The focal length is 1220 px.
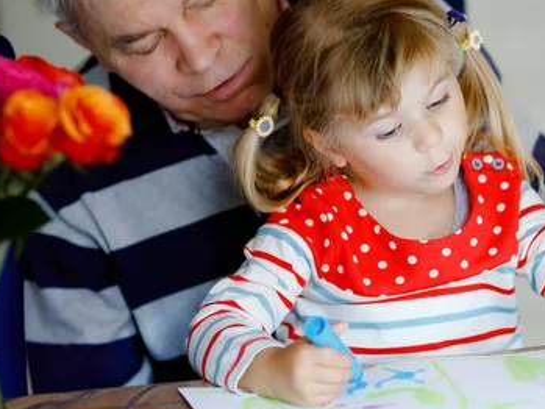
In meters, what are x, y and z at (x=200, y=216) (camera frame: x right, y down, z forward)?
(-0.09, 0.01, 1.58)

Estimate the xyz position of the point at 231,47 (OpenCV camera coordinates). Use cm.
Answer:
(-5, -19, 149)

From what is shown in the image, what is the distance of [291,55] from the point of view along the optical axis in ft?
4.38

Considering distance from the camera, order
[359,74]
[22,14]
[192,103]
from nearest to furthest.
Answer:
[359,74]
[192,103]
[22,14]

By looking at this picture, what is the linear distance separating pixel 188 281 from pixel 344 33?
0.44m

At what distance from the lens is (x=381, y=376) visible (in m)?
1.10

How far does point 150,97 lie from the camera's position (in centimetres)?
158

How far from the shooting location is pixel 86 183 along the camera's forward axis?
1573 millimetres

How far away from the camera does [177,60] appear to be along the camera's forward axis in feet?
4.90

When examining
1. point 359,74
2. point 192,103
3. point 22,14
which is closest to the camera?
point 359,74

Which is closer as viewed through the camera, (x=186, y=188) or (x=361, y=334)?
(x=361, y=334)

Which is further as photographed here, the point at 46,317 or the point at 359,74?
the point at 46,317

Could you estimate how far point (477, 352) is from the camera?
1281 millimetres

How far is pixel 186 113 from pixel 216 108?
43 millimetres

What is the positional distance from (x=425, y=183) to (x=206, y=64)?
0.34 metres

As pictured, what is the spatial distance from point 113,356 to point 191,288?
13cm

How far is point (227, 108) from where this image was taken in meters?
1.54

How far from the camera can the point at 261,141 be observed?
4.63ft

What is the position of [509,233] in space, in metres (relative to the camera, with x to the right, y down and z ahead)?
(0.26, 0.03, 1.33)

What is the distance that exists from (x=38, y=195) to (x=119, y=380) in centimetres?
26

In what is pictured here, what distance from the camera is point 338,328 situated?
1.11 metres

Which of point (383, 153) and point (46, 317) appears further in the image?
point (46, 317)

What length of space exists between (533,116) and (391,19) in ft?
6.54
